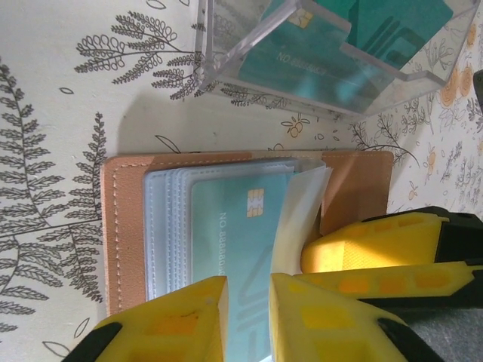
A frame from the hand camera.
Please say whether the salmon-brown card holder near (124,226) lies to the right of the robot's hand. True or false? False.
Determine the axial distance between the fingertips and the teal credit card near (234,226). Around 0.9 inches.
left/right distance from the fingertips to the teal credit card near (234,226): Left 0.2 inches.
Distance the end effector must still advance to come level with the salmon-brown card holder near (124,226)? Around 0.3 inches.
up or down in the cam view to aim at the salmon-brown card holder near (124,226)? Up.
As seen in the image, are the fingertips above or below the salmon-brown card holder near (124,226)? Below.
